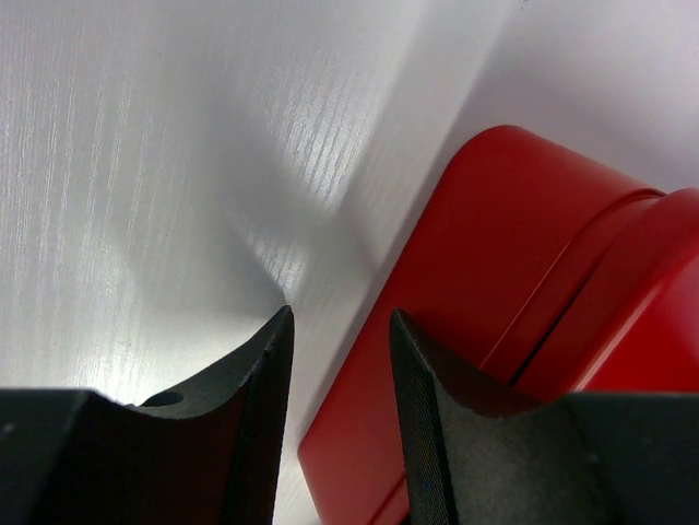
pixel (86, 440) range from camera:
34 millimeters
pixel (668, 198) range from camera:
94 millimeters
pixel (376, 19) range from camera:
106 millimeters
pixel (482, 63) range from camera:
125 millimeters
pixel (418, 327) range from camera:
119 millimeters
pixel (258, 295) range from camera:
140 millimeters
